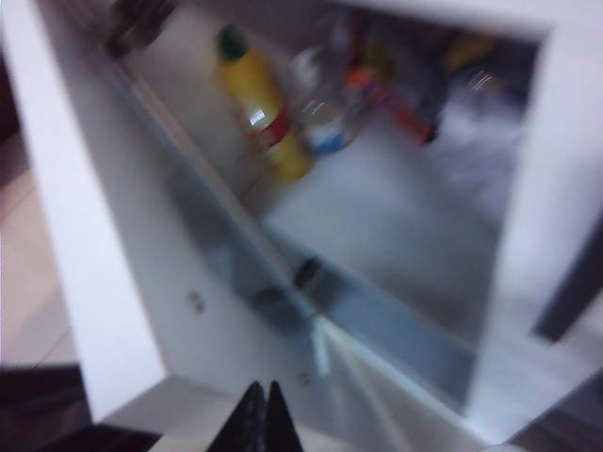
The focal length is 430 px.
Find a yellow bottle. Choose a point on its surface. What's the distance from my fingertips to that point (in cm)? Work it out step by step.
Where the fingertips would meet: pixel (266, 391), depth ≈ 9.6 cm
Yellow bottle: pixel (246, 77), depth ≈ 46.9 cm
Forward = object depth - fingertip depth = 46.9 - 9.6 = 37.3 cm
Right of the fingertips ≈ -5.7 cm
Down from the fingertips ≈ -19.8 cm
Distance = √(forward² + right² + down²) = √(37.3² + (-5.7)² + (-19.8)²) = 42.6 cm
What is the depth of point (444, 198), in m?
0.548
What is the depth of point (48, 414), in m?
0.139
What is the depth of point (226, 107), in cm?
52.4
